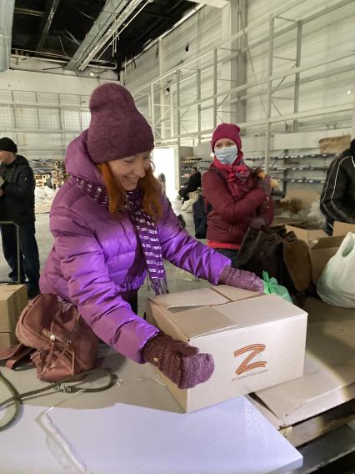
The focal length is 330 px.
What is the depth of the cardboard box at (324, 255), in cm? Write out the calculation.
Edges: (343, 235), (312, 281)
Real size ≈ 31.6 cm
Size in the image = √((343 - 312)² + (281 - 235)²) = 55 px
Depth = focal length × real size / size in the image = 330 × 31.6 / 55 = 189.6 cm
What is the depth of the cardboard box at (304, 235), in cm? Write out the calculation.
Edges: (287, 230), (327, 236)
Real size ≈ 35.2 cm
Size in the image = √((327 - 287)² + (236 - 230)²) = 40 px
Depth = focal length × real size / size in the image = 330 × 35.2 / 40 = 290.4 cm
